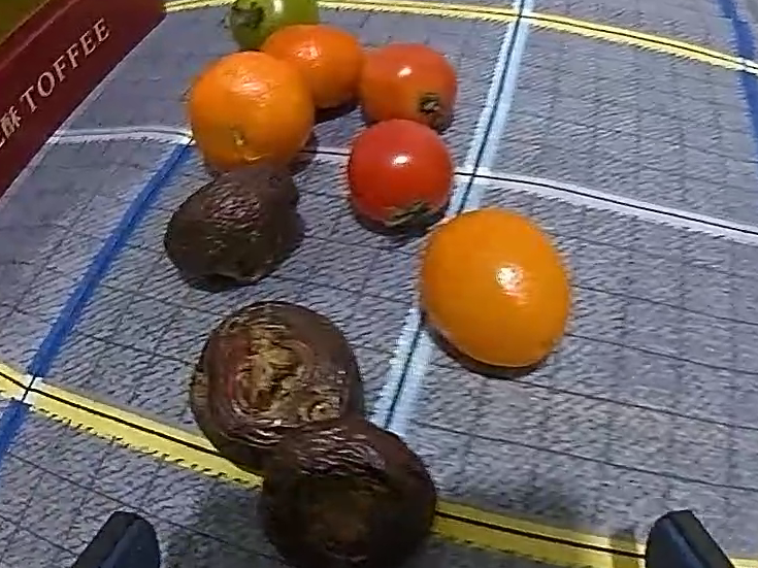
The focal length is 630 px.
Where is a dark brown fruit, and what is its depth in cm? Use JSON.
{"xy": [347, 503], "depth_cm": 11.7}
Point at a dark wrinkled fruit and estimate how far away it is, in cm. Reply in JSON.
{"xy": [278, 368], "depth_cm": 13.1}
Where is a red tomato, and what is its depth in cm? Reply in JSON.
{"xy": [398, 172], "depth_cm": 16.7}
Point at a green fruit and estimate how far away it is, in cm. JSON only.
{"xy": [272, 5], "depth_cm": 21.6}
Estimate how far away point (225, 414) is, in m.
0.132
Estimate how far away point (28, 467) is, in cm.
14.8
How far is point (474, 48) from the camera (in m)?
0.241
